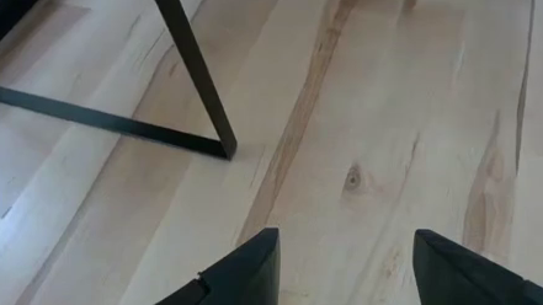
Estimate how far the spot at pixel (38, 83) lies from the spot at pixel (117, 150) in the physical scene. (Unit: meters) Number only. 0.089
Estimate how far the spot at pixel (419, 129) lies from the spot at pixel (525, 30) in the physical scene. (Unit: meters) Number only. 0.111
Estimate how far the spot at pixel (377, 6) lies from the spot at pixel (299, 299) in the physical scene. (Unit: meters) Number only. 0.208
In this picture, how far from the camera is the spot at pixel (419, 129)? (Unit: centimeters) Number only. 22.6
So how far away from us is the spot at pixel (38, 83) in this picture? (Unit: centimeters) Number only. 28.9
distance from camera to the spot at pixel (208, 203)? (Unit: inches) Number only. 8.7
